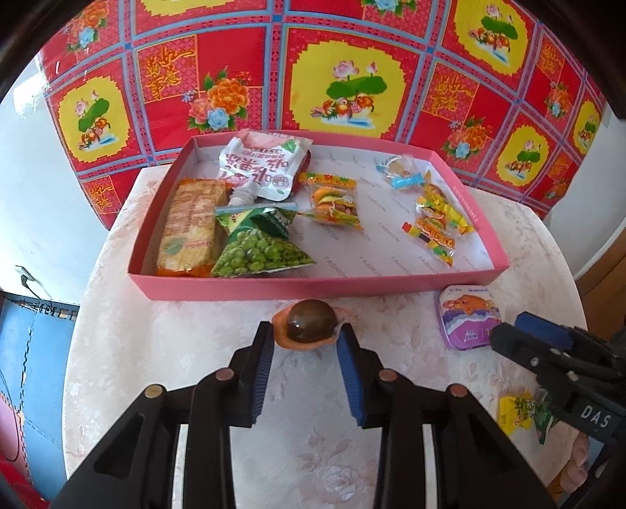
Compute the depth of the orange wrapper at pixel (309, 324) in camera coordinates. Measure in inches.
4.4 inches
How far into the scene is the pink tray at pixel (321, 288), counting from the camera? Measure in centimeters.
13.2 centimeters
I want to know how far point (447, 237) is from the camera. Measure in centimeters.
16.4 centimeters
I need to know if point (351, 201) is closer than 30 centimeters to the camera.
Yes
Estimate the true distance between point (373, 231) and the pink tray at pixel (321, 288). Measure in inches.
3.3 inches
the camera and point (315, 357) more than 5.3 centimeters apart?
Yes
